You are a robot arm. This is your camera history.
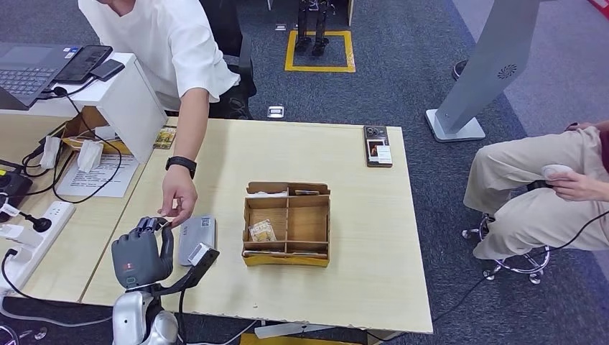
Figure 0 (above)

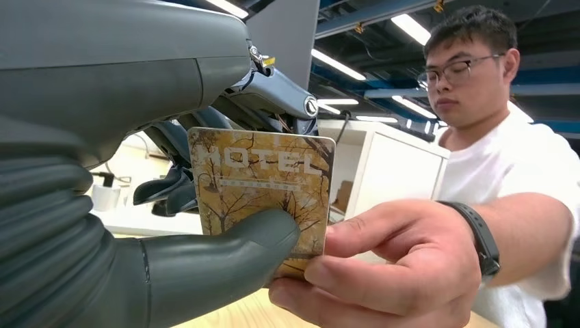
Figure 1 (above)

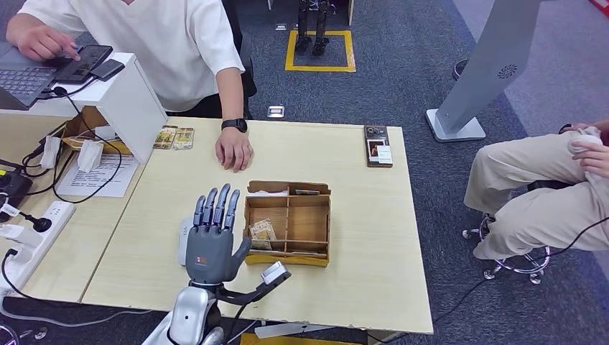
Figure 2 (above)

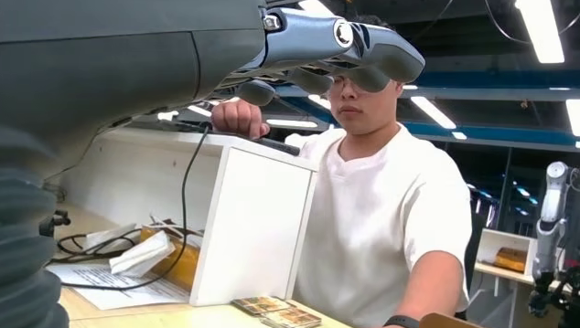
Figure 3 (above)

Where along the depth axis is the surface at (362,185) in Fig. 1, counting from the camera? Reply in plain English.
The surface at (362,185) in Fig. 1 lies at roughly 44.0 cm from the camera.

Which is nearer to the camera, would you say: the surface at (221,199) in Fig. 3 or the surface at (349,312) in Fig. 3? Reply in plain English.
Checking the surface at (221,199) in Fig. 3 against the surface at (349,312) in Fig. 3, the one with less depth is the surface at (221,199) in Fig. 3.

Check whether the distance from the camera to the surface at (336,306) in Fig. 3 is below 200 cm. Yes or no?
yes

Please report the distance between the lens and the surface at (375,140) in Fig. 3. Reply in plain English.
The camera sees the surface at (375,140) in Fig. 3 at a depth of 85.1 cm.

